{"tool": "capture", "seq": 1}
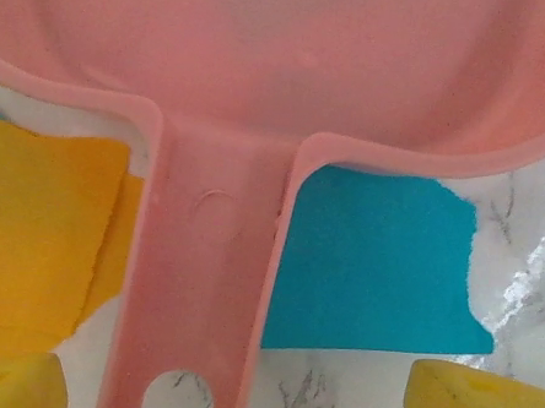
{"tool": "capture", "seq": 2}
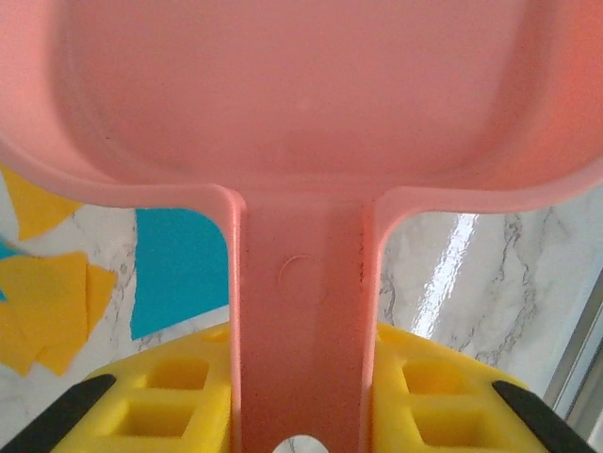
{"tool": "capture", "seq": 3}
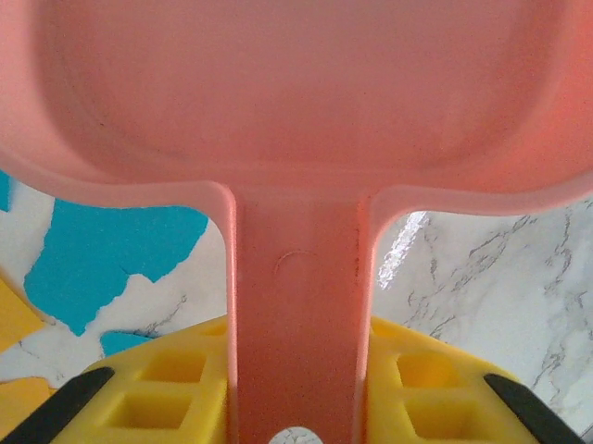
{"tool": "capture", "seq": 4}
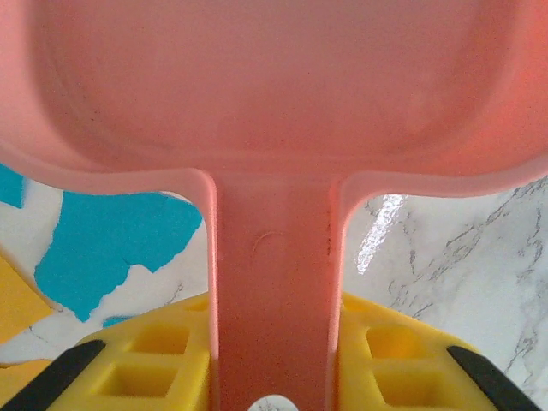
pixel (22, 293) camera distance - 14 centimetres
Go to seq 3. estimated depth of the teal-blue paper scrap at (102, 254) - 13 centimetres
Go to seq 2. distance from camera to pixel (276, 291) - 6 centimetres
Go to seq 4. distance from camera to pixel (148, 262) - 14 centimetres
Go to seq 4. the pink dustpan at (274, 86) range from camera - 9 centimetres
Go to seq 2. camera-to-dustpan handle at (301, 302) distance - 6 centimetres
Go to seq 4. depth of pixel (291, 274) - 6 centimetres
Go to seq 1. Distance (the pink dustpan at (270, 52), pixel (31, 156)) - 6 centimetres
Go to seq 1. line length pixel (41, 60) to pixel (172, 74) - 3 centimetres
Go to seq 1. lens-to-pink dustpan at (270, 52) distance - 12 centimetres
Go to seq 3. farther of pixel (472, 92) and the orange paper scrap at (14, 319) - the orange paper scrap at (14, 319)
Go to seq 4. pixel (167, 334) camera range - 7 centimetres
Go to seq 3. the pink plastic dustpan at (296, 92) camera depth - 9 centimetres
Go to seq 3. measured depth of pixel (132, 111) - 9 centimetres
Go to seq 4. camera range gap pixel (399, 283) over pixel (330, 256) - 8 centimetres
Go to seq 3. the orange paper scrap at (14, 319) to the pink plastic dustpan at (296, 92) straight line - 15 centimetres
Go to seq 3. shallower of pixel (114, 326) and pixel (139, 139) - pixel (139, 139)
